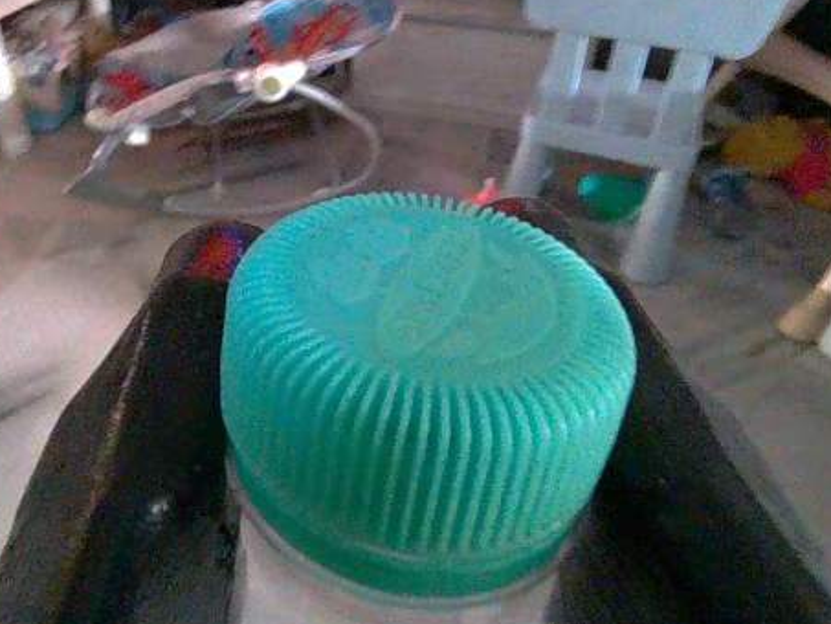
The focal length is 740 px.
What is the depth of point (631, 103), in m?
1.180
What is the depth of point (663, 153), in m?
1.176
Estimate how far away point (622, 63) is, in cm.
115.0
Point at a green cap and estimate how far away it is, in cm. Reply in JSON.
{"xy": [428, 358], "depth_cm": 5.9}
